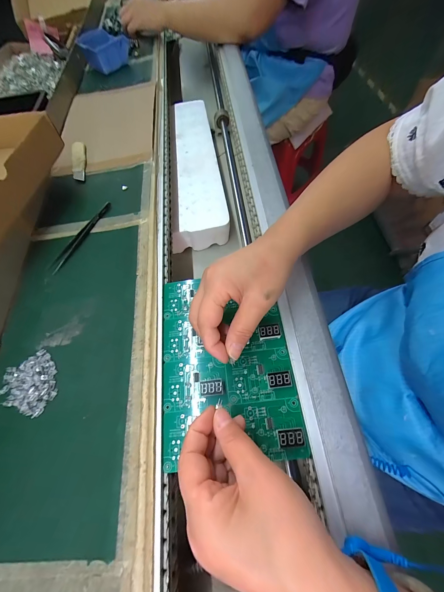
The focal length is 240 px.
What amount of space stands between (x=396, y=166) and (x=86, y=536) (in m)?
0.462

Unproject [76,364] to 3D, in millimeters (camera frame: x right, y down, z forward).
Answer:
(-165, 77, 275)

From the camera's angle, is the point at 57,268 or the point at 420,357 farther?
the point at 57,268

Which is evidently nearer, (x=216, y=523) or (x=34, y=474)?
(x=216, y=523)

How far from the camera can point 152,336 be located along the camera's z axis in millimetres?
280

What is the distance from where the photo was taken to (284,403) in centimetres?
24.4

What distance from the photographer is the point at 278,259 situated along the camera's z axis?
214mm

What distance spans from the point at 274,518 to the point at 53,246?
410mm

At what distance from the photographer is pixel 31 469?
229 mm

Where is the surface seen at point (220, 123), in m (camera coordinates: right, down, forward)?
(-0.005, -0.443, 0.623)

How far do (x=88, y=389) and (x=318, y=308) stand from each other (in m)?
0.270

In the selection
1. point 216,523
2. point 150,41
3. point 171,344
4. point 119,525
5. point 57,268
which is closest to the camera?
point 216,523

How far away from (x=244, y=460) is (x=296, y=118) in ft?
3.254

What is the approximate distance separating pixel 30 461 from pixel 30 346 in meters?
0.122

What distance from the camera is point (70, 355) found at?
0.279 metres

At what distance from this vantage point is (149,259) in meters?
0.325

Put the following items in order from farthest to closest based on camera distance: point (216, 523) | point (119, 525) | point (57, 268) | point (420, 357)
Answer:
1. point (57, 268)
2. point (420, 357)
3. point (119, 525)
4. point (216, 523)

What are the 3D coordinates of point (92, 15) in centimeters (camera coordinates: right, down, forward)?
(-44.5, -96.6, 83.3)

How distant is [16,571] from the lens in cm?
20.0

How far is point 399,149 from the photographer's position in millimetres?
258

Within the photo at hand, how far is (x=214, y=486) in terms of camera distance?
6.16 inches

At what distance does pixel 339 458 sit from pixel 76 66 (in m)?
0.955

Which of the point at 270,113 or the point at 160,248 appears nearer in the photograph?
the point at 160,248
